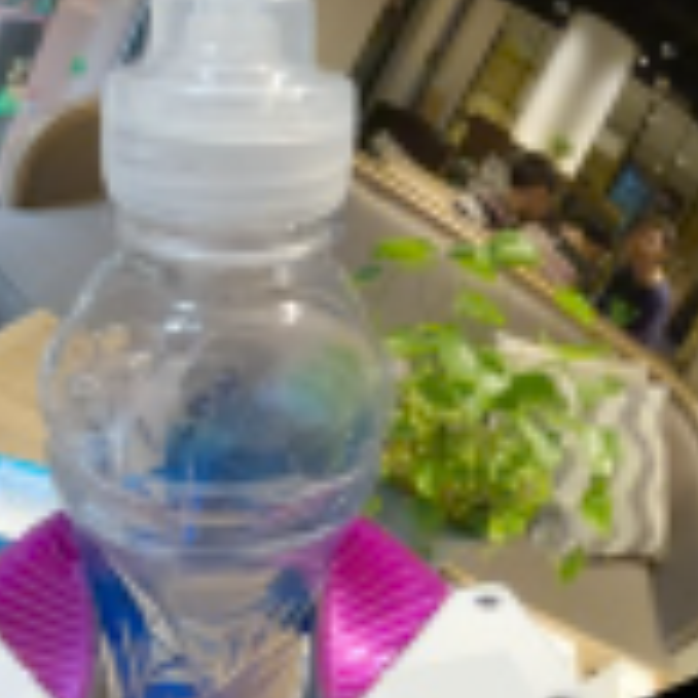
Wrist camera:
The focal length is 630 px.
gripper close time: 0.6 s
For this image, determine the depth of the leafy green plant at pixel (500,413). Report lengths in cm. Reply in plain English. The depth is 43 cm.
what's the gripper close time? The gripper close time is 0.6 s.
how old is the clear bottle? can't tell from a photo
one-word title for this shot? Bottle
Point (665,190) is less than 1000 cm from camera, true? Answer yes or no. Yes
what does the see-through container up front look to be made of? clear plastic
